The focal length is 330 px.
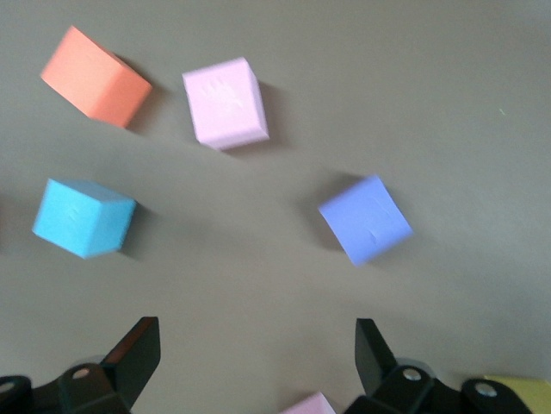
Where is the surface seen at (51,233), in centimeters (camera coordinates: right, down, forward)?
(-22.7, 2.3, 33.1)

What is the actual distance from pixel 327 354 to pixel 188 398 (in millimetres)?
175

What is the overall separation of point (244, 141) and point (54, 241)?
217 millimetres

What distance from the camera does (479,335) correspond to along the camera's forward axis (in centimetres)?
35.2

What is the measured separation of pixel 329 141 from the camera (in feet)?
1.159

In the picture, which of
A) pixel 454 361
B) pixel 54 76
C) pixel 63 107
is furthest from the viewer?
pixel 63 107

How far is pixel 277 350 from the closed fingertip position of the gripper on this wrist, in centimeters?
23.4

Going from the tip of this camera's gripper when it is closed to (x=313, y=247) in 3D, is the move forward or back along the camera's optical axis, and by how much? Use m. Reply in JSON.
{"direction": "forward", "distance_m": 0.200}

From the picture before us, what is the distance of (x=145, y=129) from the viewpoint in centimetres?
37.4

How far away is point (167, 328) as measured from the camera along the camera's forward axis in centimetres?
39.0

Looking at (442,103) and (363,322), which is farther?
(442,103)

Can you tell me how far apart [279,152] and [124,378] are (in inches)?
10.90

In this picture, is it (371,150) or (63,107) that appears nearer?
(371,150)

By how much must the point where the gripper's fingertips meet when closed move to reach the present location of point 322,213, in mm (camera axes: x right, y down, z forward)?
(50, -60, 137)

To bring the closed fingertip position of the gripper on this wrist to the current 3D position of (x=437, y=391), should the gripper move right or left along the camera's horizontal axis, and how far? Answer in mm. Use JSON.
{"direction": "right", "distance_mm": 59}

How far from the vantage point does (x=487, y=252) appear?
1.130 feet

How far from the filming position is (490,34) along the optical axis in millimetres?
328

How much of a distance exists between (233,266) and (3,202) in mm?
293

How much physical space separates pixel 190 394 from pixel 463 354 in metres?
0.312

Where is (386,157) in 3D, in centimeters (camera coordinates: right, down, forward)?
(11.4, -5.6, 34.8)

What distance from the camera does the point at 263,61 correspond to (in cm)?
35.4

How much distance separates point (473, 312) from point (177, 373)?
0.339 meters

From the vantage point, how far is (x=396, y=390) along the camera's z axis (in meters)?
0.097

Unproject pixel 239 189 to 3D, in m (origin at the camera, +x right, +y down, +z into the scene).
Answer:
(-0.042, -0.023, 0.368)

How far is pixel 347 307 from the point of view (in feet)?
1.197

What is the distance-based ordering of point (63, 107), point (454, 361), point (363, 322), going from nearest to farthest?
point (363, 322) < point (454, 361) < point (63, 107)

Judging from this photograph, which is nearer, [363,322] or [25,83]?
[363,322]
